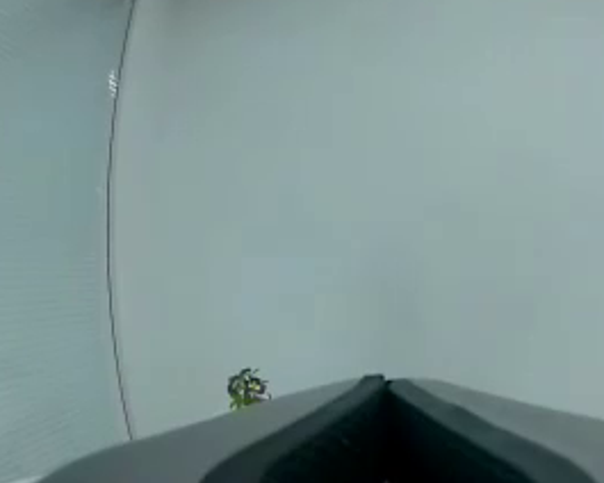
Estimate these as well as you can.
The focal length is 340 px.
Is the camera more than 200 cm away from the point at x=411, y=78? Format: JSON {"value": false}
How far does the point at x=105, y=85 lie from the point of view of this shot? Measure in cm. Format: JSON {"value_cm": 119.7}
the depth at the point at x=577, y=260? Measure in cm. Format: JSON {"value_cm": 102.8}
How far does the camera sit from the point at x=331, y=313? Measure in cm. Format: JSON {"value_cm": 126.8}
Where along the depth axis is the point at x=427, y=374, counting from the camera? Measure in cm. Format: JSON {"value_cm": 116.0}
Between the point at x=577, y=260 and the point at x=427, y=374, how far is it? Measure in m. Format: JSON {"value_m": 0.725}
